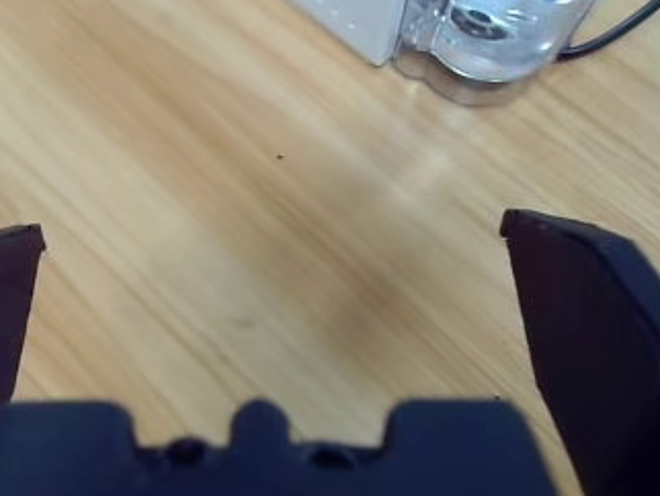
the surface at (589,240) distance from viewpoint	99 millimetres
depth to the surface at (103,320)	295 millimetres
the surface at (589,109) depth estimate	340 millimetres
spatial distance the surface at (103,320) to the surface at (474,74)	222 millimetres
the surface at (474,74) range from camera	314 millimetres
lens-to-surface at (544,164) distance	330 millimetres
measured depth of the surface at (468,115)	337 millimetres
